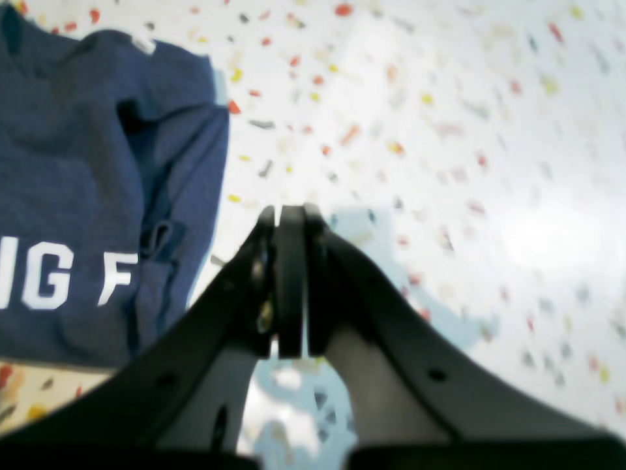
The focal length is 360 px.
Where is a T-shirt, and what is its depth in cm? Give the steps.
Position in the image: (45, 245)
Endpoints: (16, 358), (93, 33)
Size in pixels = √((93 - 16)² + (358 - 33)²) = 334 px
Actual size ≈ 23.6 cm
Depth = focal length × actual size / size in pixels = 360 × 23.6 / 334 = 25.4 cm
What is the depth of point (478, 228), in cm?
24.3
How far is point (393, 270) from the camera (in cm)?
23.7
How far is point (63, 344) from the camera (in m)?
0.226
